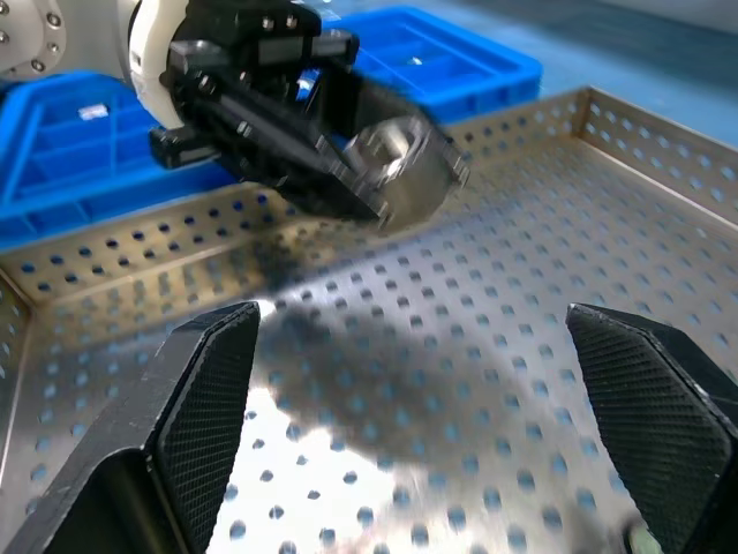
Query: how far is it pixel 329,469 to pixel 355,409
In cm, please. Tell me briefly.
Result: It comes to 2.8 cm.
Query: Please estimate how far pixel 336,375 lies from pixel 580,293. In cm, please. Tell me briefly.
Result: They're about 13.3 cm apart.
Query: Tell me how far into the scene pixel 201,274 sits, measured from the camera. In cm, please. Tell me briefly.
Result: Its depth is about 26.6 cm.
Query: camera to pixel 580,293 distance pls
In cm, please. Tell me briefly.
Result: 23.4 cm.
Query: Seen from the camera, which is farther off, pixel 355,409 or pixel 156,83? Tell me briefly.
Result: Pixel 355,409 is the farther one.
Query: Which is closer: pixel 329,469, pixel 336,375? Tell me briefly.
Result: Pixel 329,469 is nearer.
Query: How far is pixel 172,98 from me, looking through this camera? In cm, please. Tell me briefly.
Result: About 16.4 cm.
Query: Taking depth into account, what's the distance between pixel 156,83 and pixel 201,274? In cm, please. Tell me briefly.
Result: The distance is about 12.6 cm.
